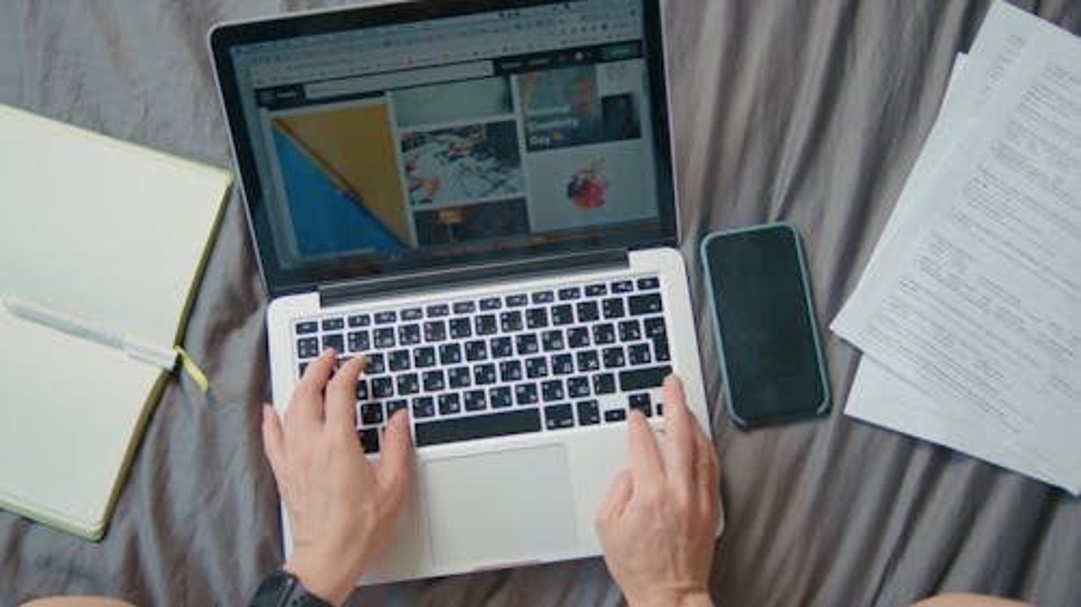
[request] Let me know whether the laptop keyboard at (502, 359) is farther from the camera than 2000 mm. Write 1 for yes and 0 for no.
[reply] 0
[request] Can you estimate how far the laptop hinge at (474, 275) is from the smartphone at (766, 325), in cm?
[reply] Around 22.1 cm, point to point.
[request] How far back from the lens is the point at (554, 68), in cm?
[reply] Around 104.4 cm.
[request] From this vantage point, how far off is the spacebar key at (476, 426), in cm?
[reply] Approximately 108.0 cm.
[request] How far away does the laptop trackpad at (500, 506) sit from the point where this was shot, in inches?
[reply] 42.1 in.
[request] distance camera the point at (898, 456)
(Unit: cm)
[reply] Maybe 109.4 cm.
